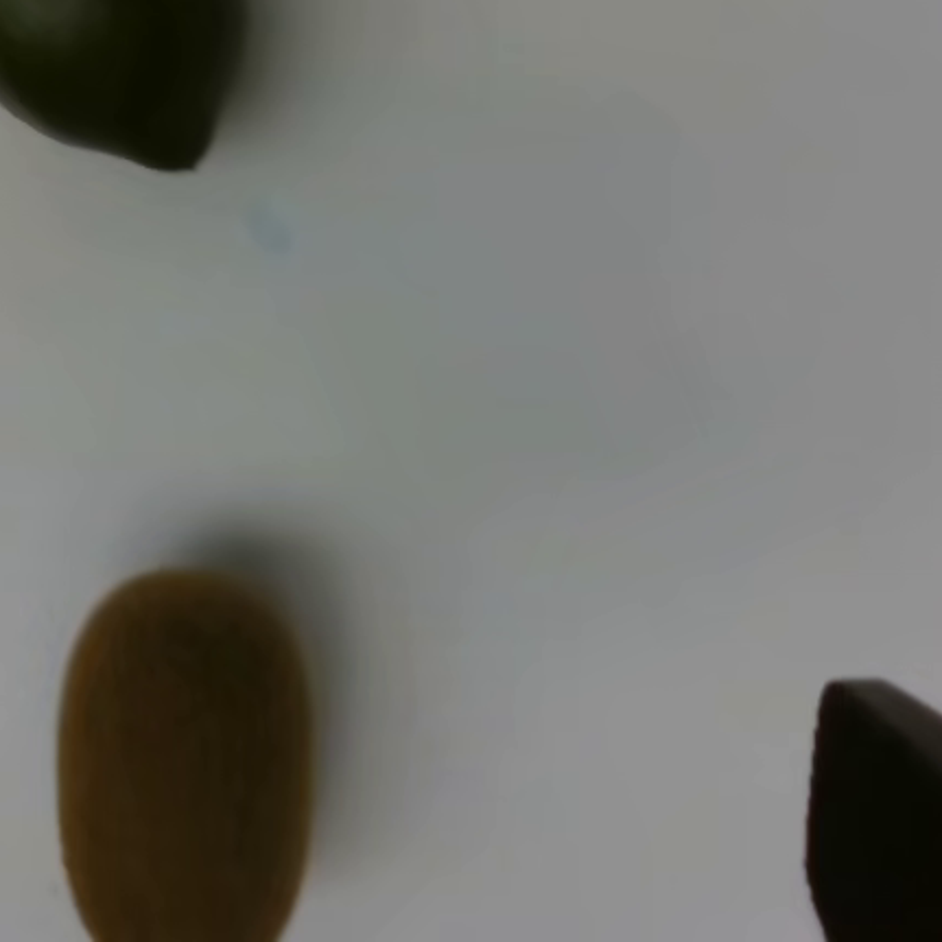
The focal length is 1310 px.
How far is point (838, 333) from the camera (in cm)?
26.9
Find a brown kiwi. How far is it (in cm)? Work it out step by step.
Pixel: (184, 757)
Opposite edges: (60, 757), (311, 757)
Size in pixels = 311 − 60 = 251 px
Physical size ≈ 5.1 cm
Distance from the camera = focal length × physical size ÷ size in pixels = 1310 × 5.1 ÷ 251 = 26.6 cm
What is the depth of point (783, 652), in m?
0.276
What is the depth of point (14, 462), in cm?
30.2
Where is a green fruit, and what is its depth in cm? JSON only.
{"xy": [88, 7], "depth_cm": 22.7}
